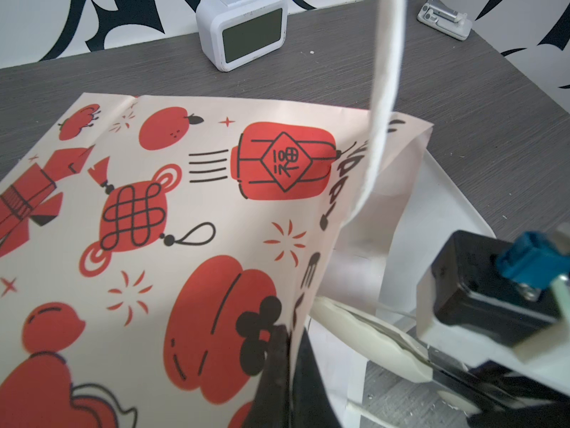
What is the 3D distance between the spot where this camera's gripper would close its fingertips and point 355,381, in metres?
0.180

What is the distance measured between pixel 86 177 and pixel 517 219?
1.644 ft

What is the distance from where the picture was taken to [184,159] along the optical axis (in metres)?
0.179

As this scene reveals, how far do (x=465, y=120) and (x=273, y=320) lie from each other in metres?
0.450

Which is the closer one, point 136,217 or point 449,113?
point 136,217

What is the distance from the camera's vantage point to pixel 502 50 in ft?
1.724

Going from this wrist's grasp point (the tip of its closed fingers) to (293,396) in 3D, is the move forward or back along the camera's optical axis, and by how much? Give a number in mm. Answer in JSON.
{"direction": "back", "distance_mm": 27}

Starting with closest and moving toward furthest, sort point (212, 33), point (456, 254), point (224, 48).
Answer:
1. point (456, 254)
2. point (212, 33)
3. point (224, 48)

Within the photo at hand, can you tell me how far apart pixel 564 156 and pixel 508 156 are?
11.1cm

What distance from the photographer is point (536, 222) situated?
32.8cm

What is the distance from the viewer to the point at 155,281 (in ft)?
0.496

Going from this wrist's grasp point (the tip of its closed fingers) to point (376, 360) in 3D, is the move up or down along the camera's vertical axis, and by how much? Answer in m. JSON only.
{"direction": "down", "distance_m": 0.040}

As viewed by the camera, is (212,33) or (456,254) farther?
(212,33)

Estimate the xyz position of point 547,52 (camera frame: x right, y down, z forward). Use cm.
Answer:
(53.7, -30.8, 46.6)

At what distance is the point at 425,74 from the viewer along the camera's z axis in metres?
0.427

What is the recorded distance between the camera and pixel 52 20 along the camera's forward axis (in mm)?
335

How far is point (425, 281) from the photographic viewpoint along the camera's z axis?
0.375 ft

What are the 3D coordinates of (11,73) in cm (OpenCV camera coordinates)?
(-37.6, -18.0, 32.5)

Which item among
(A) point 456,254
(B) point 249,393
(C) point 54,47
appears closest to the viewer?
(A) point 456,254

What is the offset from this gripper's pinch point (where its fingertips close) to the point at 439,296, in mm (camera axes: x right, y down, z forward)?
(63, -16, 3)

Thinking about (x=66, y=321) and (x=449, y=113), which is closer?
(x=66, y=321)

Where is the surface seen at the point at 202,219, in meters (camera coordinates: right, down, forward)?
(-0.054, 0.003, 0.157)

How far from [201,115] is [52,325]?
0.165 metres

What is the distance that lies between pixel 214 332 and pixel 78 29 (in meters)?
0.477

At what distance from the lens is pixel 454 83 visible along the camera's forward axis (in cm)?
42.5

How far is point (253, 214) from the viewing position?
0.152 metres

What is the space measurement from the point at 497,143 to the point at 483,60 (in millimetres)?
211
